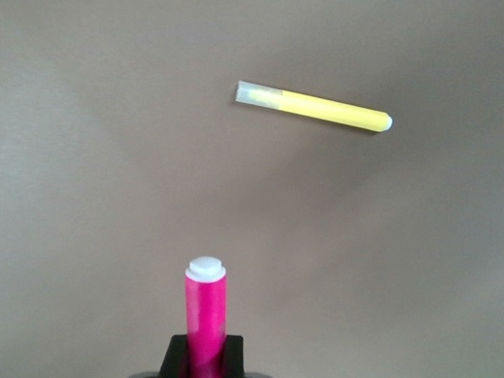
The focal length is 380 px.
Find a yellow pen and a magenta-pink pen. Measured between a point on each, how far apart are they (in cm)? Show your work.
Yellow pen: at (255, 94), depth ≈ 29.4 cm
Magenta-pink pen: at (206, 274), depth ≈ 13.2 cm
Offset in the image plane ≈ 12.1 cm
Depth offset = 29.4 − 13.2 = 16.2 cm
Straight-line distance = √(offset in the image plane² + depth offset²) = √(12.1² + 16.2²) = 20.2 cm
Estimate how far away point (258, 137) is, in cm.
31.5
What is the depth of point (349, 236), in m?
0.357
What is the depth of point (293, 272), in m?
0.362
